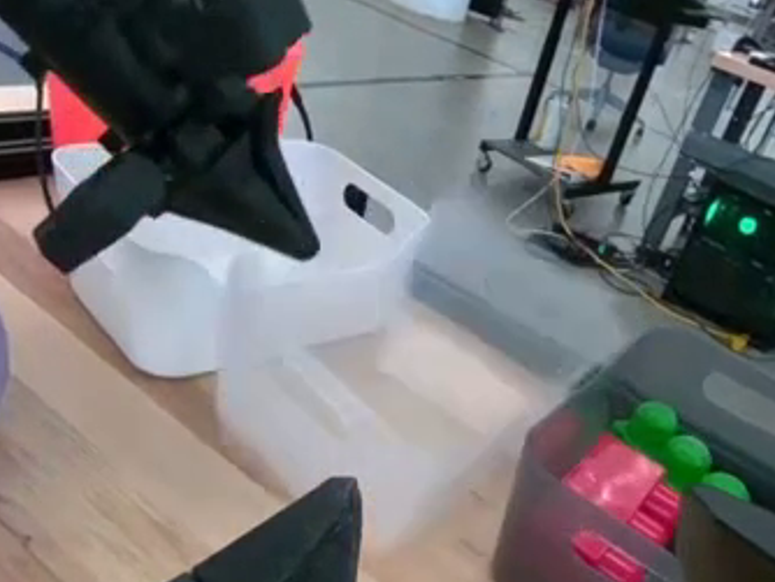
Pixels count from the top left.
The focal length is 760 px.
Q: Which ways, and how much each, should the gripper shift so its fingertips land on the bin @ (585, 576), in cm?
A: Right: 4.6 centimeters, then down: 13.1 centimeters, then forward: 17.2 centimeters.
